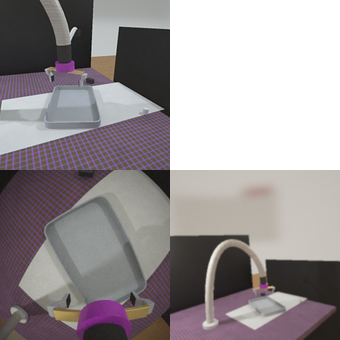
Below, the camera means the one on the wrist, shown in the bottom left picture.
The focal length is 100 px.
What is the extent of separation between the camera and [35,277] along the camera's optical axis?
0.282 metres

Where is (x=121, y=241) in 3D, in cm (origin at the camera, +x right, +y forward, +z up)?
(9.5, 24.5, 3.6)

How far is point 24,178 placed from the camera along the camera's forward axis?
239 millimetres

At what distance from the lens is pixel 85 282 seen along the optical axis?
0.878ft

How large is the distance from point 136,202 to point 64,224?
0.214m

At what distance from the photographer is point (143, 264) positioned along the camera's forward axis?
0.823 feet

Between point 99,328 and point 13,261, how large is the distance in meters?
0.341

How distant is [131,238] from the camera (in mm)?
244

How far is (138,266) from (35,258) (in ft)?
0.967

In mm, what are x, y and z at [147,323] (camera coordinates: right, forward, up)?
(257, 282, -288)

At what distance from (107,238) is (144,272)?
6.05 inches

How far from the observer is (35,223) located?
259mm

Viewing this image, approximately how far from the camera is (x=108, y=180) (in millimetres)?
224

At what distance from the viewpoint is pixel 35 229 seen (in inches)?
10.28

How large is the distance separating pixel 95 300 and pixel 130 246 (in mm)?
184

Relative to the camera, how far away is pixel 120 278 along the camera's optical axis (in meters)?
0.259

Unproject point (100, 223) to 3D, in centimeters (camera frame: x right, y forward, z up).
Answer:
(3.9, 24.3, 8.1)

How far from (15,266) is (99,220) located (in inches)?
12.22
